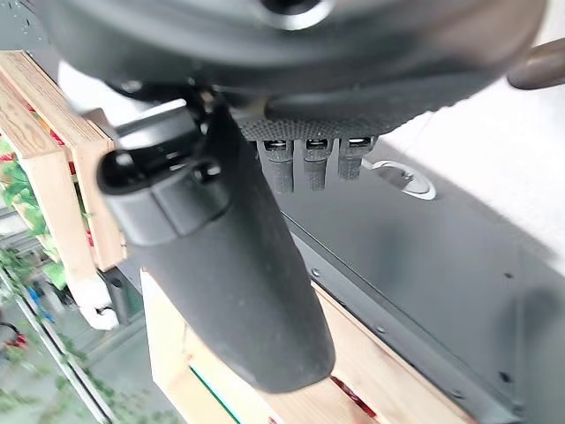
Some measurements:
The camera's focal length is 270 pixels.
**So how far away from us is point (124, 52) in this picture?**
44 mm.

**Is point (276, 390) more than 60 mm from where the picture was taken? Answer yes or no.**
Yes.

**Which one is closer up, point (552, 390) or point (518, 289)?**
Point (552, 390).

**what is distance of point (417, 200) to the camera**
527 mm.

